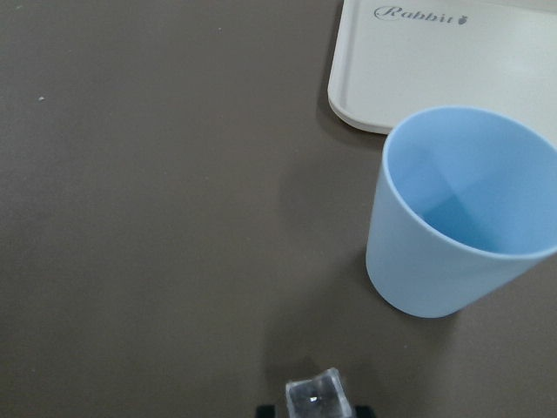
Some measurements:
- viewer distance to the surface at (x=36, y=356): 189 millimeters
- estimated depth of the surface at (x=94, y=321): 199 millimeters
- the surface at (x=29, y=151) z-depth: 264 millimeters
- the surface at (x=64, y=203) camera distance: 241 millimeters
